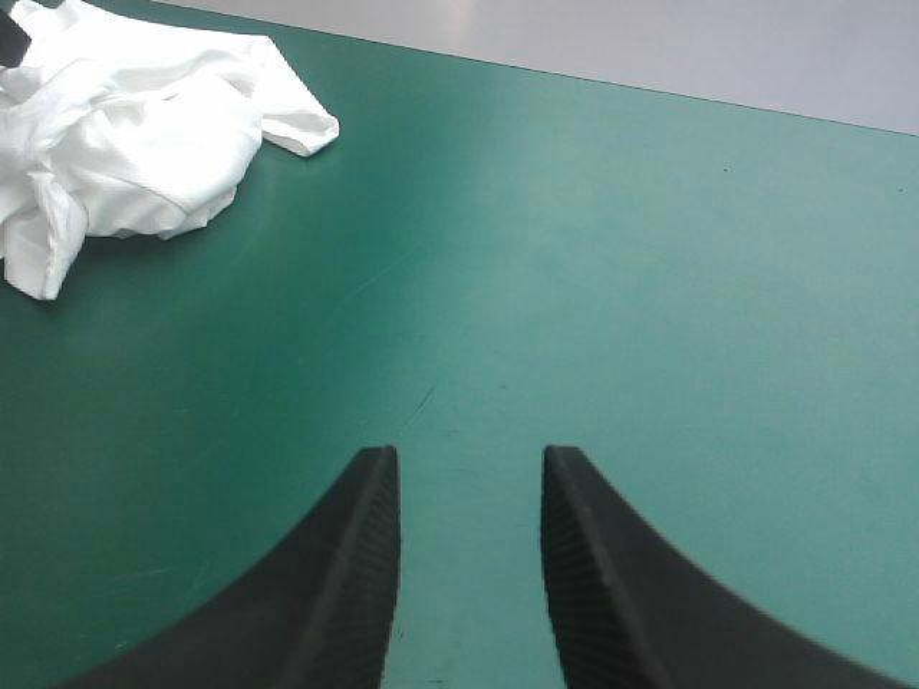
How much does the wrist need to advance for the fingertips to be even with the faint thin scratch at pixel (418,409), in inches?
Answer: Around 7.8 inches
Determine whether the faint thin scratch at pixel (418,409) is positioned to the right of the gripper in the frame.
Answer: No
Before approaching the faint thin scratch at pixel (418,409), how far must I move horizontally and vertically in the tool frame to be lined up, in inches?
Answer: 0.8 inches left / 3.6 inches down
